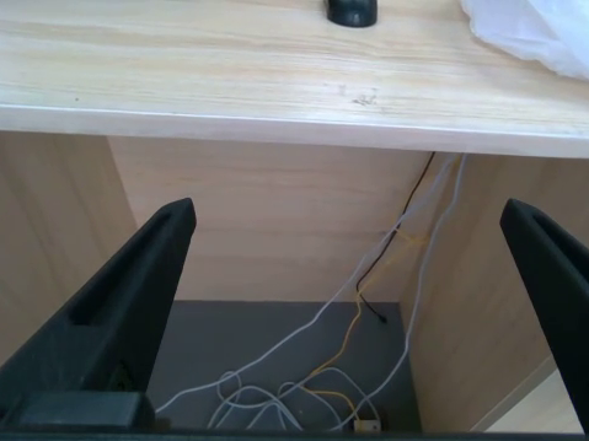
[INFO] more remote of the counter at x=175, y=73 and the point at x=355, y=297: The point at x=355, y=297
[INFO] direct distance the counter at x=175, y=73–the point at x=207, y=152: 54 cm
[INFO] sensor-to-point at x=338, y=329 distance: 116 cm
